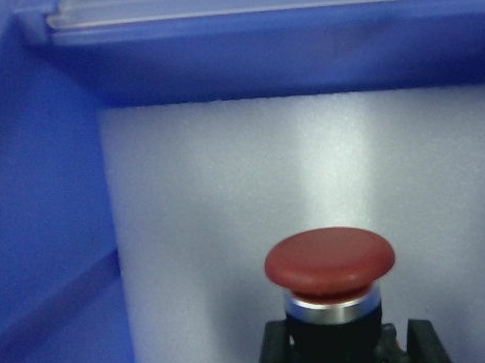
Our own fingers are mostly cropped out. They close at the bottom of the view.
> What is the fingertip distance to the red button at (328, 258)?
Approximately 36mm.
